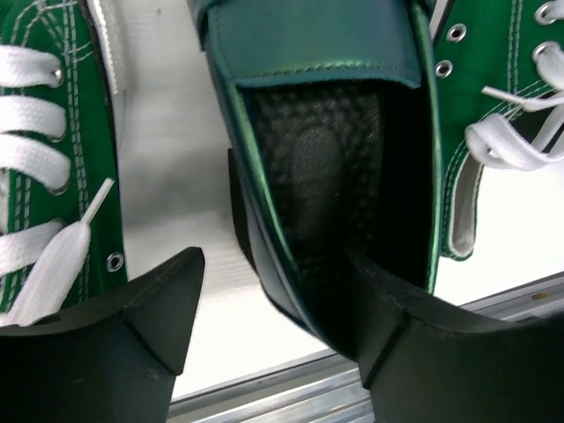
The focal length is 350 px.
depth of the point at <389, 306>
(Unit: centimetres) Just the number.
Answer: 8.3
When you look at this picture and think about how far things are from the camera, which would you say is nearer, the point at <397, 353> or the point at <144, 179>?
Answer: point at <397, 353>
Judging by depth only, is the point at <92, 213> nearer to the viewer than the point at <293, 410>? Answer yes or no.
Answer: Yes.
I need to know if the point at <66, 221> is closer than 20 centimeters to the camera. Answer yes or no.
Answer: Yes.
